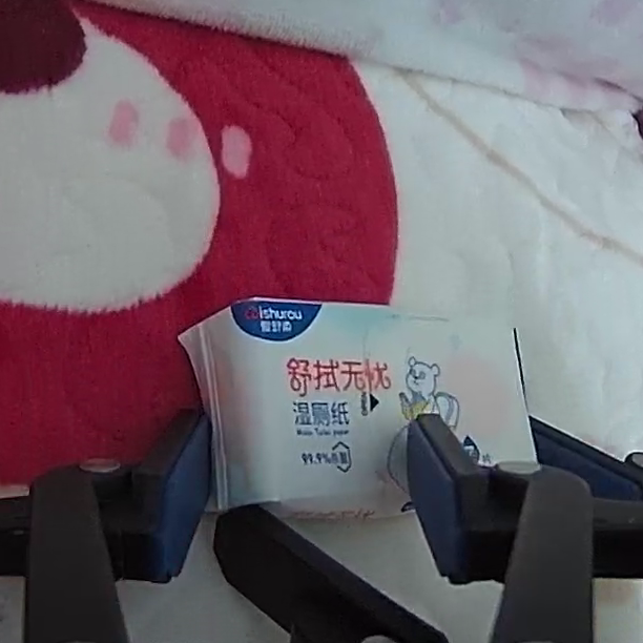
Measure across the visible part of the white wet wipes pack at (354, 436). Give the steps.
Actual size ≈ 4.3 cm
Edge pixels: (350, 516), (363, 305)
Size in pixels = √((363 − 350)² + (516 − 305)²) = 211 px
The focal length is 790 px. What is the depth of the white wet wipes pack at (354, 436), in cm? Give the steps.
Depth = focal length × actual size ÷ size in pixels = 790 × 4.3 ÷ 211 = 16.1 cm
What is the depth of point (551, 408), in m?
0.209
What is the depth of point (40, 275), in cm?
15.0
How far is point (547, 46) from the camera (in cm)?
24.4
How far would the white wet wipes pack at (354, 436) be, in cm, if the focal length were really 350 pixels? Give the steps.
Depth = focal length × actual size ÷ size in pixels = 350 × 4.3 ÷ 211 = 7.1 cm
